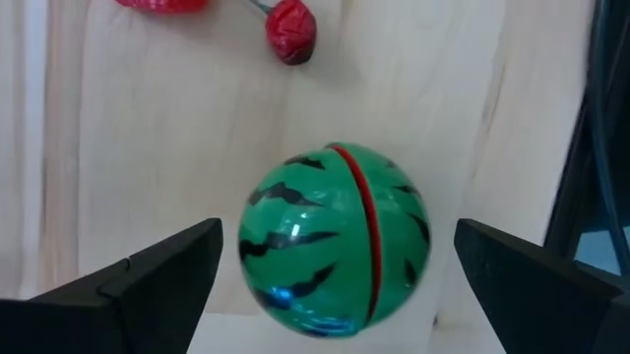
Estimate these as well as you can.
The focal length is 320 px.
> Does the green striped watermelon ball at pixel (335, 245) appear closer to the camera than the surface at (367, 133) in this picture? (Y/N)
Y
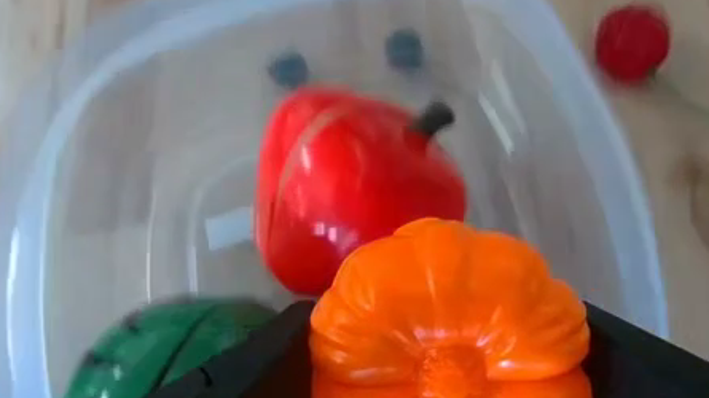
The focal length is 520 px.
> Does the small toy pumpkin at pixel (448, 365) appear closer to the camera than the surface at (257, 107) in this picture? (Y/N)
Y
